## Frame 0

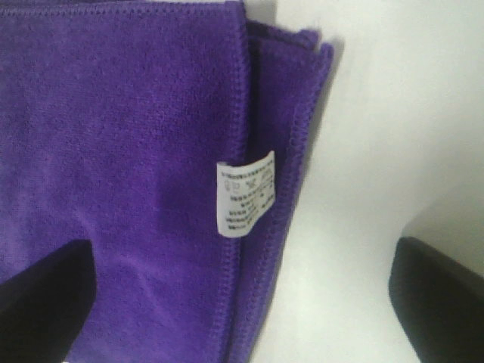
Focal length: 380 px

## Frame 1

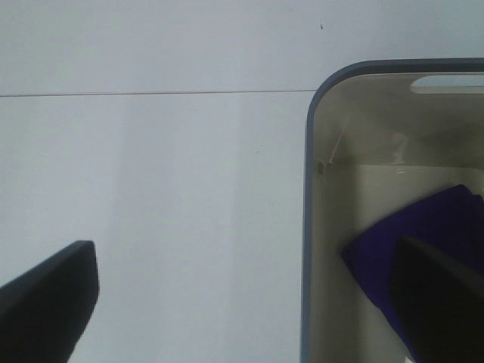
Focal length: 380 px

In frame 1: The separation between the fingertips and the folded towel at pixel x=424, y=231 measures 37.7 centimetres.
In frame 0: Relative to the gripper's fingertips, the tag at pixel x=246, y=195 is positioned 0.1 centimetres to the right, 1.8 centimetres up and 1.4 centimetres forward.
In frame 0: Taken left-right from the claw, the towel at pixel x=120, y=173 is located 5.1 centimetres to the left.
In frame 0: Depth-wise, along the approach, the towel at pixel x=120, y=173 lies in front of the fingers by 5.1 centimetres.
